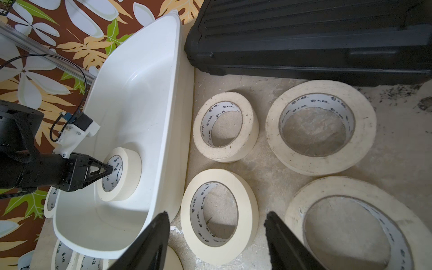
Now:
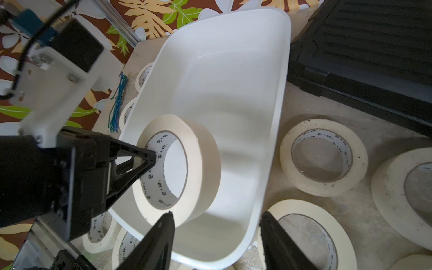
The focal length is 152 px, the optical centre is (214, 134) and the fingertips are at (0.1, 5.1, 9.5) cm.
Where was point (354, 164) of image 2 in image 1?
[244, 122]
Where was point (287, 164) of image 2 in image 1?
[198, 142]
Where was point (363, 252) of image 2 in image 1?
[270, 198]
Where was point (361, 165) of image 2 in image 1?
[248, 121]
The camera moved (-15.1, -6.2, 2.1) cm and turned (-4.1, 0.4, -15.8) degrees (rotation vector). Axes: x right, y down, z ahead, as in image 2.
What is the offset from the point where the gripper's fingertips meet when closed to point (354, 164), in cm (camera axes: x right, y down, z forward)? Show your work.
In image 1: (244, 122)
Lens distortion: small
Without the rotation = (244, 122) rotated by (4.1, -0.4, 15.8) degrees = (247, 120)
Disparity in x = 247 - 354 = -107 px
Pixels from centre = 247 - 214 = 33 px
Depth = (focal length * move right - pixels from centre * move ahead) / disparity = (152 * (-15.1) - 33 * 2.1) / (-107) = (-2295.2 - 69.3) / (-107) = -2364.5 / (-107) = 22.1 cm
Right of the camera ≈ 20.4 cm
Down from the camera ≈ 4.1 cm
From the fingertips = (right, down, depth) - fingertips = (20.4, 4.1, 22.1) - (0.1, 5.1, 9.5) = (20.3, -1.0, 12.6) cm
Between the fingers? no
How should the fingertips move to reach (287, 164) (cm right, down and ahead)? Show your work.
In image 1: (198, 142)
Lens distortion: small
Without the rotation = (198, 142) rotated by (4.1, -0.4, 15.8) degrees = (197, 126)
Disparity in x = 197 - 287 = -90 px
Pixels from centre = 197 - 214 = -17 px
Depth = (focal length * move right - pixels from centre * move ahead) / disparity = (152 * (-15.1) - (-17) * 2.1) / (-90) = (-2295.2 - (-35.7)) / (-90) = -2259.5 / (-90) = 25.1 cm
Right of the camera ≈ 12.0 cm
Down from the camera ≈ 4.7 cm
From the fingertips = (right, down, depth) - fingertips = (12.0, 4.7, 25.1) - (0.1, 5.1, 9.5) = (11.9, -0.4, 15.6) cm
Between the fingers? no
